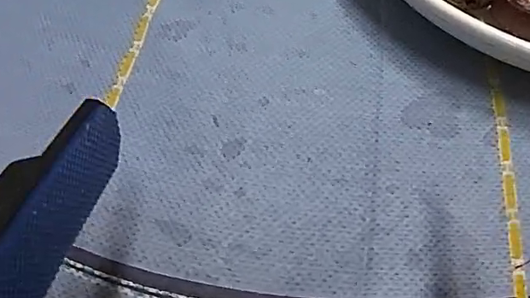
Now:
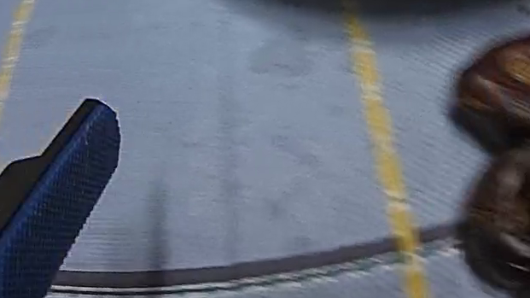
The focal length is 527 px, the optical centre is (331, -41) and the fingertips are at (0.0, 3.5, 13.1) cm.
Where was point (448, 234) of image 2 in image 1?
out of view
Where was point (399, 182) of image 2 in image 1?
[520, 251]
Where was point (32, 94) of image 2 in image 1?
[157, 85]
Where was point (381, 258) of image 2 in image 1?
out of view
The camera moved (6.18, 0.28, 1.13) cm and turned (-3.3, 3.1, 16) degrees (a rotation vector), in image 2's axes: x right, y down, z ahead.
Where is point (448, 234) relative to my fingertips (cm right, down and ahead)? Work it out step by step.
Match in image 1: out of view, so can't triangulate
Depth: about 13.9 cm
Right of the camera: about 3.5 cm
Down from the camera: about 8.2 cm
From the fingertips = (right, down, depth) - fingertips = (3.5, 8.2, 13.9) - (0.0, 3.5, 13.1) = (3.5, 4.7, 0.8) cm
Between the fingers? no
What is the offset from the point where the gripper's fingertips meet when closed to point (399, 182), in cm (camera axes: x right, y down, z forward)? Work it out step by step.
Match in image 1: (520, 251)
Lens distortion: too large to triangulate
Depth: about 15.4 cm
Right of the camera: about 2.1 cm
Down from the camera: about 7.0 cm
From the fingertips = (right, down, depth) - fingertips = (2.1, 7.0, 15.4) - (0.0, 3.5, 13.1) = (2.1, 3.5, 2.3) cm
Between the fingers? no
